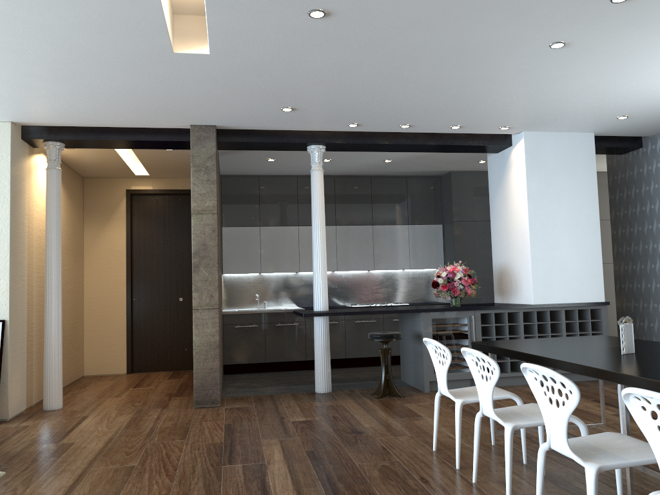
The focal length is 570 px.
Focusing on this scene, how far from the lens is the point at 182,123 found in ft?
19.9

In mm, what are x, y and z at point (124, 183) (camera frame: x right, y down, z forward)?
(-3162, -988, 8803)

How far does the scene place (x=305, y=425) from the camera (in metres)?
5.03

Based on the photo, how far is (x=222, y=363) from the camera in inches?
311

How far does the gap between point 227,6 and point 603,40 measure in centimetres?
279

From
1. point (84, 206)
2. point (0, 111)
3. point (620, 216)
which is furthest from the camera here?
point (84, 206)

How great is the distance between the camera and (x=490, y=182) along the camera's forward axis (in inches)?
303

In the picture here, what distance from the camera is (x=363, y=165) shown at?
334 inches

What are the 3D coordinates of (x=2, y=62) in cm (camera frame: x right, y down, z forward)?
(-249, -141, 436)

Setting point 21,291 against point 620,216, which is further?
point 620,216

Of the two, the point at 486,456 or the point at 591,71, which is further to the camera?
the point at 591,71

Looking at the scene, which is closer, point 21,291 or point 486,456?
point 486,456

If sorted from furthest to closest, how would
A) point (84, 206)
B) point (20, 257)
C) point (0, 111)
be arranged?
point (84, 206), point (20, 257), point (0, 111)

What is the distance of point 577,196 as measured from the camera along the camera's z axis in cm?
688

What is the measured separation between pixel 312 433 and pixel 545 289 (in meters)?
3.48

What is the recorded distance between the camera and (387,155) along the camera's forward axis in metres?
7.88

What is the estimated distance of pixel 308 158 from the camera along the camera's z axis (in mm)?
7883

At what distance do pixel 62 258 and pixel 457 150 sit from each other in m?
5.34

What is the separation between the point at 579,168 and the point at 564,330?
77.3 inches

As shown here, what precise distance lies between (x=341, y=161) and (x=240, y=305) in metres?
2.84

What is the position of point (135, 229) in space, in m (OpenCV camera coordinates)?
(-3.02, -0.28, 8.86)

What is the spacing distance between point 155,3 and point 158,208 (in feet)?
18.7

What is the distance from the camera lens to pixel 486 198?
911 cm
